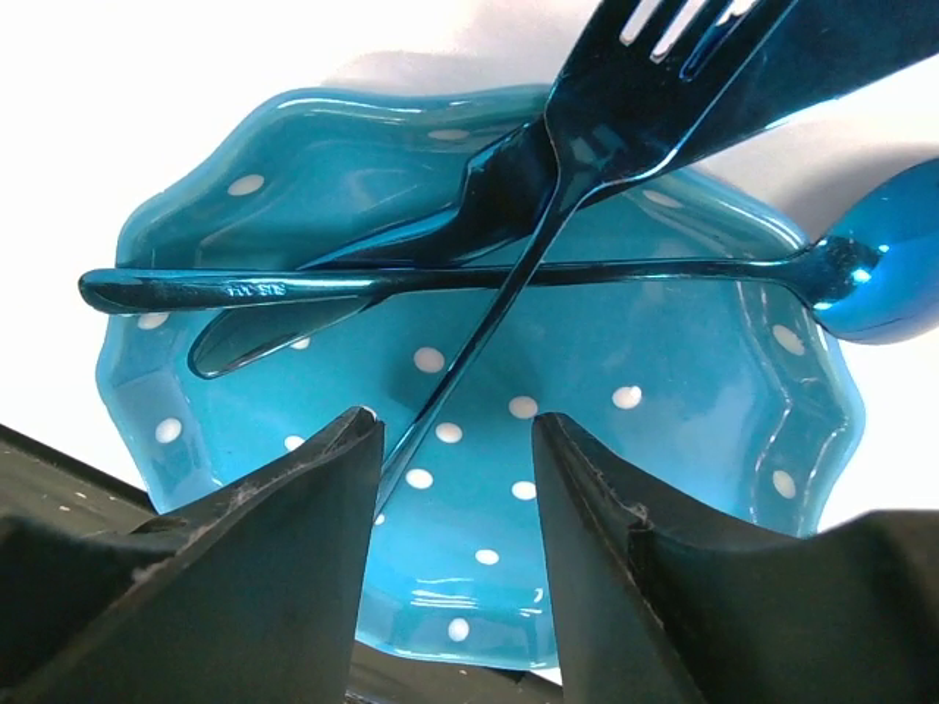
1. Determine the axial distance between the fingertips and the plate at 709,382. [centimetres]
0.8
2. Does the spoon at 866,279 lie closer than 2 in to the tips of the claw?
no
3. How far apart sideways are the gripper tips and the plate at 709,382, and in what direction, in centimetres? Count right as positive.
6.4
